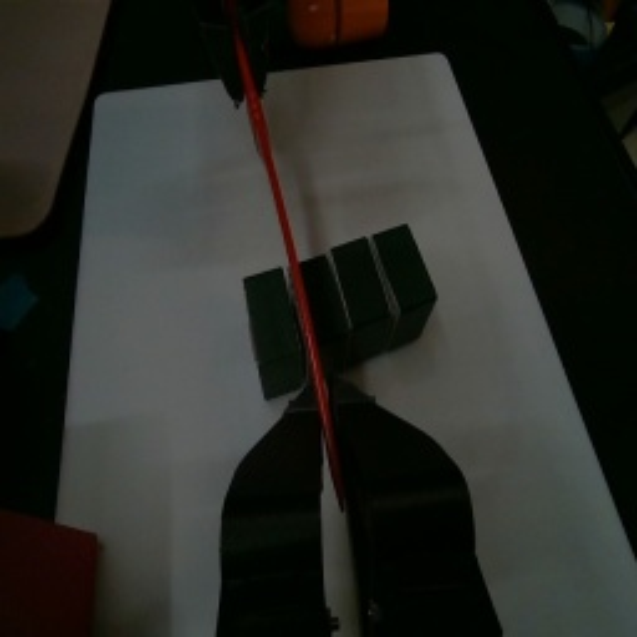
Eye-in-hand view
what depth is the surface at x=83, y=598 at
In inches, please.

It's 5.6 inches away.

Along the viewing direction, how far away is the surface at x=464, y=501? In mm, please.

About 73 millimetres from the camera.

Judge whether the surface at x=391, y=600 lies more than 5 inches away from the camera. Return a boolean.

False

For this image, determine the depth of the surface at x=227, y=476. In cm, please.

Somewhere near 16.4 centimetres.

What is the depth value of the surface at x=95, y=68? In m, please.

The surface at x=95, y=68 sits about 0.270 metres away.

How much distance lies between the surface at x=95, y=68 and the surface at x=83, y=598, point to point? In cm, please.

Around 25.8 centimetres.

